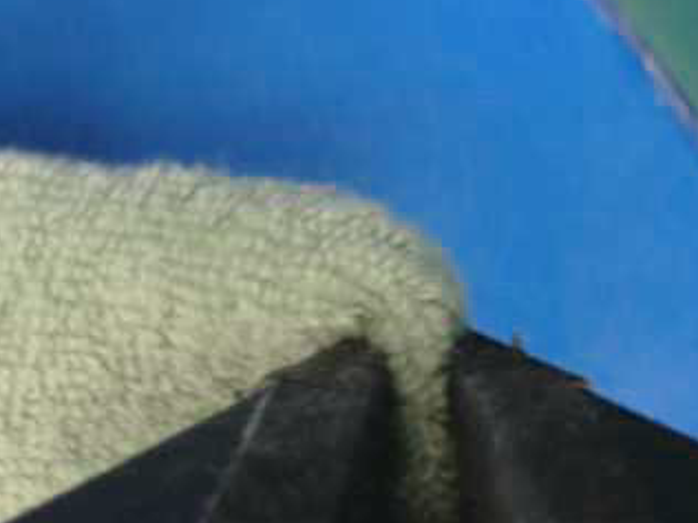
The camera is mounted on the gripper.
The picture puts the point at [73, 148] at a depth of 23 centimetres.
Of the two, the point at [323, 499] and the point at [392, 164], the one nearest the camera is the point at [323, 499].
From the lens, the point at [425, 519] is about 13 centimetres away.
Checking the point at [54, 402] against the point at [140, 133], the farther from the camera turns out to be the point at [140, 133].
